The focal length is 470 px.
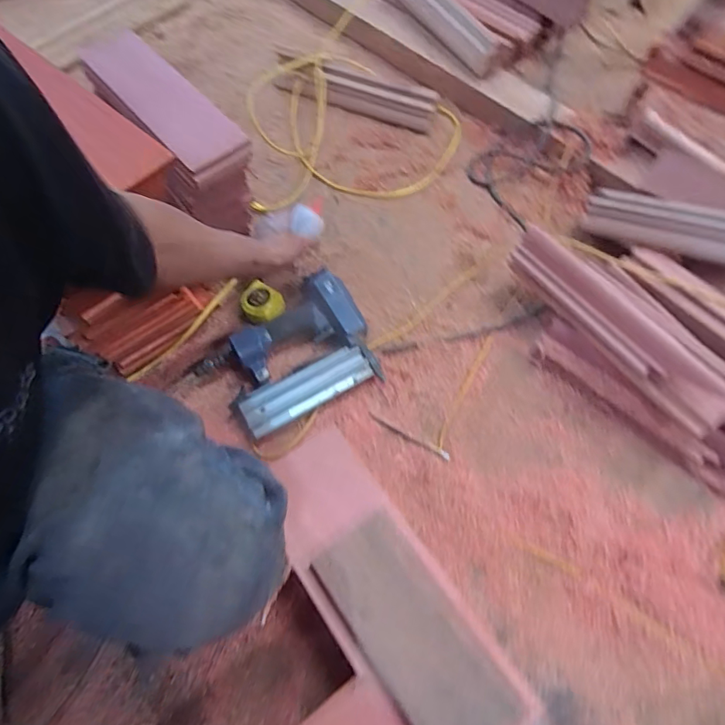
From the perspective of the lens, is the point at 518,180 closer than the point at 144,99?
No

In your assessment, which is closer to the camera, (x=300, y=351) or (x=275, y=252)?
(x=275, y=252)

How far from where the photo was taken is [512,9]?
114.2 cm

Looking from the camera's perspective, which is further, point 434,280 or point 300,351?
point 434,280

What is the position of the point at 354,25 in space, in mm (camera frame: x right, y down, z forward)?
(-19, -807, 1121)

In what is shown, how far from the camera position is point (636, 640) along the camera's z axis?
0.585 meters

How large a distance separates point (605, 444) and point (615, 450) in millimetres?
17

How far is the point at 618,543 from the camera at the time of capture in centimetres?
63.2

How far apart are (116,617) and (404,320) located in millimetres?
609

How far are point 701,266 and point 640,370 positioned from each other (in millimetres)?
292

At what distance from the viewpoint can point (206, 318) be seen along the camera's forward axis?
0.773 m

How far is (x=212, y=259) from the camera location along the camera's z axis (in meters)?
0.558

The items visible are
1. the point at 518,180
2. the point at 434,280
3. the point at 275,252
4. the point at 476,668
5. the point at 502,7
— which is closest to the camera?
the point at 476,668

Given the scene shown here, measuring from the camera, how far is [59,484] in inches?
12.29

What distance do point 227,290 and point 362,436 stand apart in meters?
0.343

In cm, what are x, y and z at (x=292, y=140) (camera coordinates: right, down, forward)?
(-14.4, -45.6, 96.1)

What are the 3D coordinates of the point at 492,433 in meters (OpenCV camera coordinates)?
(0.198, 0.109, 0.715)

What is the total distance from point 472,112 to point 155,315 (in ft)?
2.586

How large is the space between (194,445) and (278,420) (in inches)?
13.76

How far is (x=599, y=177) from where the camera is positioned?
0.919 meters

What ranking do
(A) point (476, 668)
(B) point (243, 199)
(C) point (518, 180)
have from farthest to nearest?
(C) point (518, 180) > (B) point (243, 199) > (A) point (476, 668)

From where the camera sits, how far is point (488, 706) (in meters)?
0.445

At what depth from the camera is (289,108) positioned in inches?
41.03
